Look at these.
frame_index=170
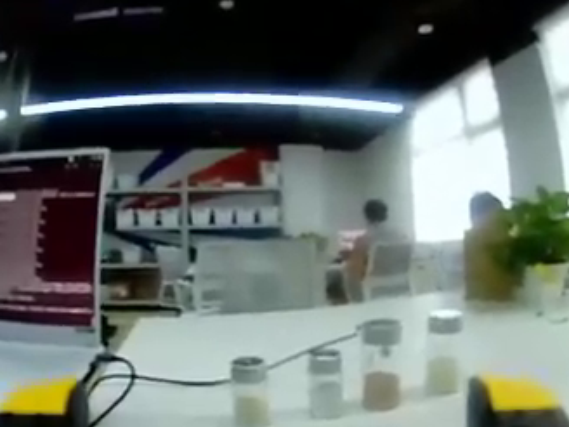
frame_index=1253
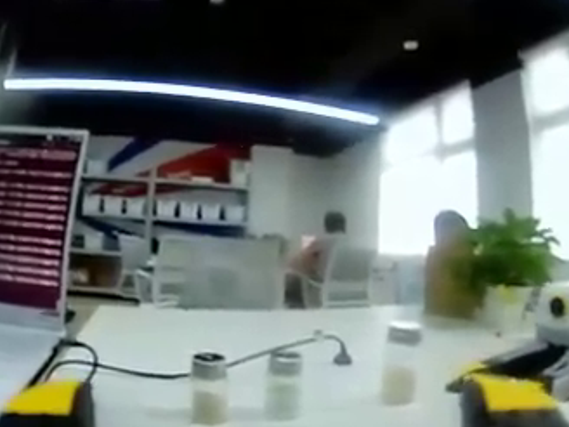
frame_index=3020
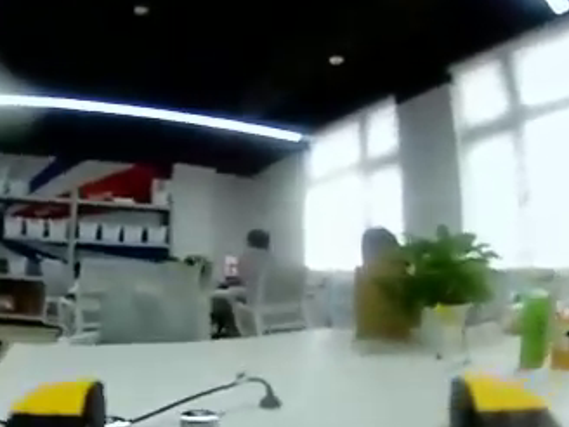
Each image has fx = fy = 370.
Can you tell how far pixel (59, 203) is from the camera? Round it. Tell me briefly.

4.3 meters.

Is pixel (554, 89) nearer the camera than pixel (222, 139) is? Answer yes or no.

yes

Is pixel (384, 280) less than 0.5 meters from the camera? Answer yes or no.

no

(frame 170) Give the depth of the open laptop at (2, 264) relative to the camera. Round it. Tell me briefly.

Its depth is about 0.3 meters.

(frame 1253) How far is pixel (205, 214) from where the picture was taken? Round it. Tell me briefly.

Pixel (205, 214) sits about 5.1 meters away.

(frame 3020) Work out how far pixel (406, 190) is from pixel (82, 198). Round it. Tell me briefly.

approx 4.1 meters

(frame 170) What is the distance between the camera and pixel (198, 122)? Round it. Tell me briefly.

It's 5.1 meters away.

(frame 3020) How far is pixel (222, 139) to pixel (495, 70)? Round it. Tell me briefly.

They're about 3.9 meters apart.

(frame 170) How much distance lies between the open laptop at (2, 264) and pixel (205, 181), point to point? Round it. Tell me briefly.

5.0 meters

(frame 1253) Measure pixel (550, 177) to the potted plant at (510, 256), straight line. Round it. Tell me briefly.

I get 1.9 meters.

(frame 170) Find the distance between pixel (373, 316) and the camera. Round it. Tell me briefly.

1.0 meters or so.

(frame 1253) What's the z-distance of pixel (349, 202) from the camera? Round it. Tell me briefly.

Its depth is about 5.4 meters.

